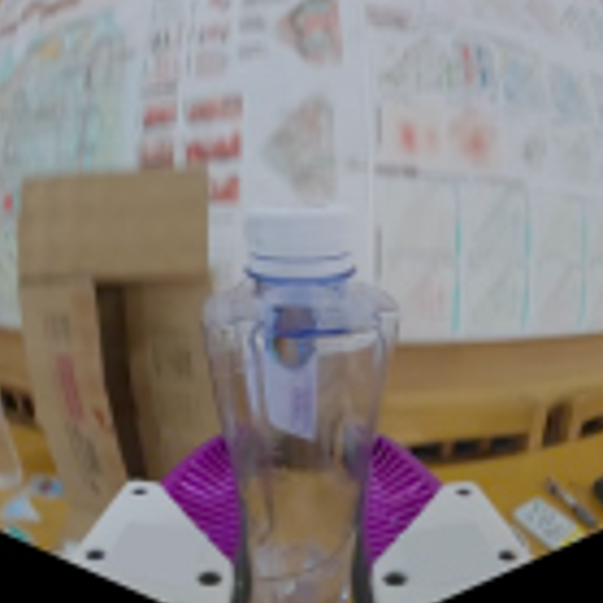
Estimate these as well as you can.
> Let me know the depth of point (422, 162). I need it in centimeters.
It's about 48.5 cm away.
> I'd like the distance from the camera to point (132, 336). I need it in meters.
Estimated at 0.387 m.
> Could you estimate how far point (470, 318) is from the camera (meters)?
0.518 m.
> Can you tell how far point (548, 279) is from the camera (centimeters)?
Roughly 50.1 cm from the viewpoint.
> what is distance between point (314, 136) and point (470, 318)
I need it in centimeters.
The distance is about 34.2 cm.
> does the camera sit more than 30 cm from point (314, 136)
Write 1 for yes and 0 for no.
1
